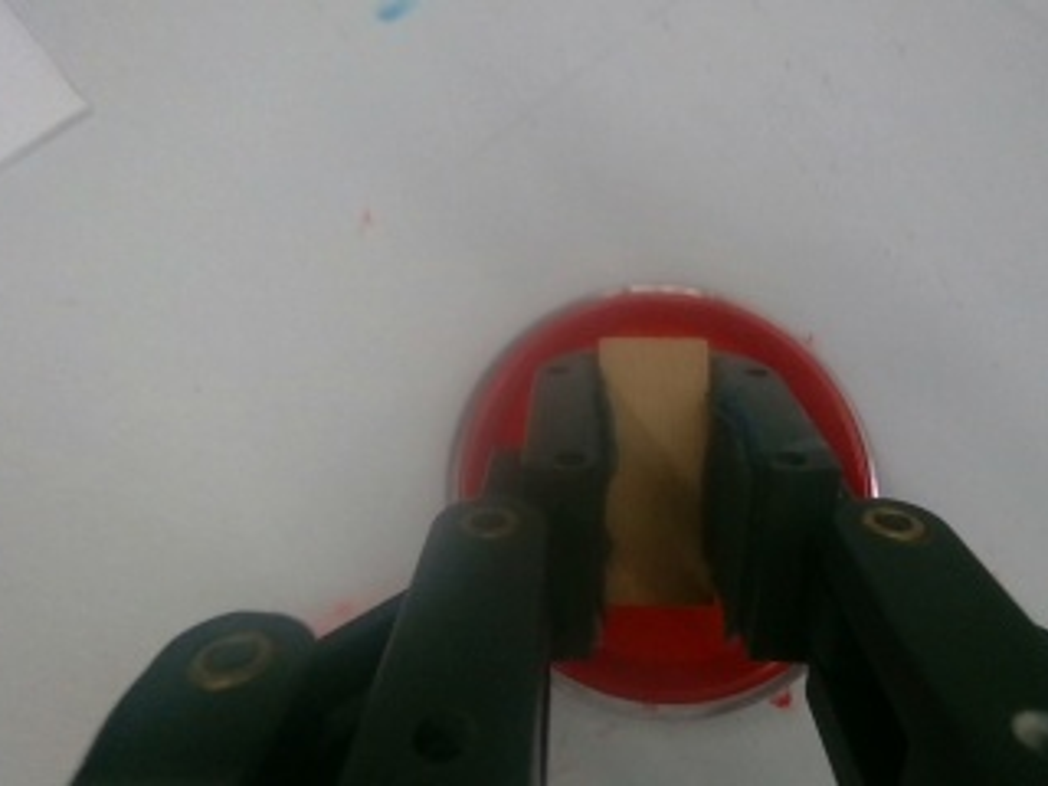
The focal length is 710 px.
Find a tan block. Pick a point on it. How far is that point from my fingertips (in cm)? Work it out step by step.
Where the fingertips would meet: pixel (647, 434), depth ≈ 11.2 cm
Tan block: pixel (653, 469), depth ≈ 9.7 cm
Ahead = object depth - fingertip depth = 9.7 - 11.2 = -1.5 cm
Right of the fingertips ≈ 0.0 cm
Down from the fingertips ≈ 0.4 cm
Distance = sqrt(ahead^2 + right^2 + down^2) = sqrt((-1.5)^2 + 0.0^2 + 0.4^2) = 1.6 cm
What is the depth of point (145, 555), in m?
0.137
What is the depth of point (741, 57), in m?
0.177
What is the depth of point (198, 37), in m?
0.172
